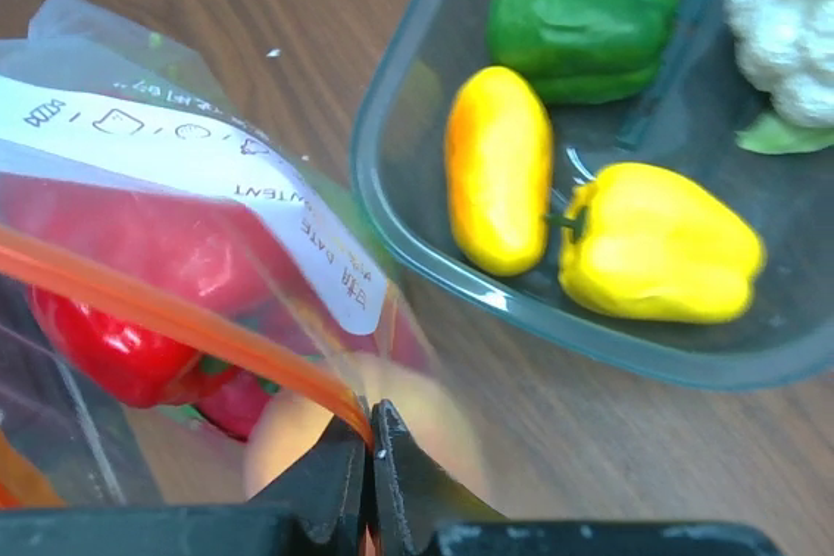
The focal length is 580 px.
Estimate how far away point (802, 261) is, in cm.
28.4
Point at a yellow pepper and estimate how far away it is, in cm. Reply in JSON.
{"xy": [655, 250], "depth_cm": 26.2}
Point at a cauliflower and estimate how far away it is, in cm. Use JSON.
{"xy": [780, 18], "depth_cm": 25.7}
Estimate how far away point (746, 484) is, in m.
0.294
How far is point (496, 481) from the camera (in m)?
0.324
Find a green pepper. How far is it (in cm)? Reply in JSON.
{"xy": [587, 40], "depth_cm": 28.6}
